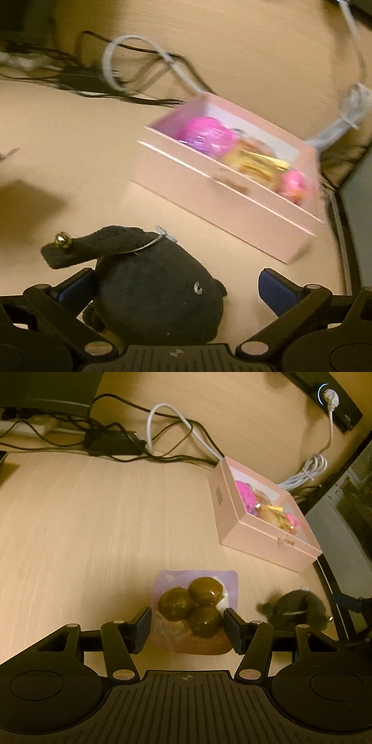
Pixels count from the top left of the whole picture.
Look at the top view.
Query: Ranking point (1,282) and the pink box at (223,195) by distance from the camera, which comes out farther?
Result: pink box at (223,195)
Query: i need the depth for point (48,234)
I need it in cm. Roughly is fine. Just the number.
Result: 20
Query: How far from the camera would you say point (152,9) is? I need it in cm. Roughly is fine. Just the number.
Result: 40
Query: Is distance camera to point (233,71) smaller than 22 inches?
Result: Yes.
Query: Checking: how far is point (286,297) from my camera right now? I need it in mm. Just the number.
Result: 102
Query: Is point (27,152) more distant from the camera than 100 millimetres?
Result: Yes.
